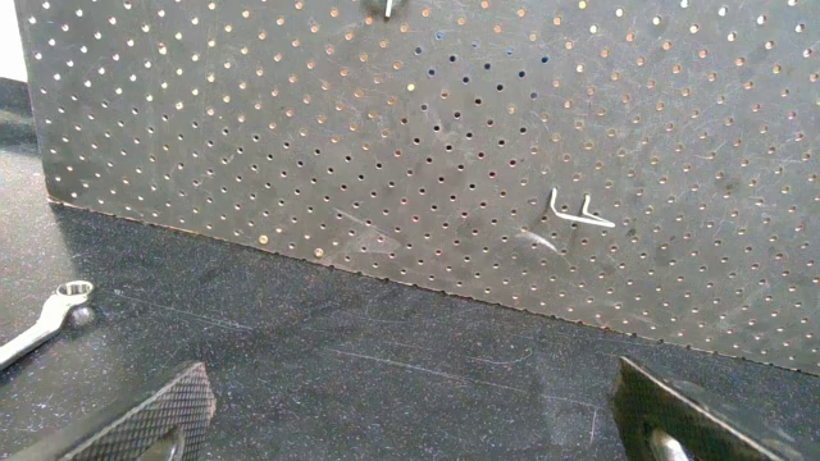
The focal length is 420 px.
**Current distance from fingertips to the hook at (587,218), in centimeters? Round it. Return JSON.**
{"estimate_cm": 29}

**How far in front of the end effector tip, along its axis, is the perforated pegboard at (351,140), in centimeters? Round it. Return JSON.**
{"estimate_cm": 26}

**Compute the distance along the gripper's forward axis from the finger tips to the wrench at (72,295). (in centimeters) Round it. Return JSON.**
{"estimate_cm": 16}

**Tell me which way, left or right, the TCP should go for the perforated pegboard at (351,140). Return JSON.**
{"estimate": "left"}

**I need to center on the wrench at (72,295). Shift left or right? Return JSON.**
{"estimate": "left"}

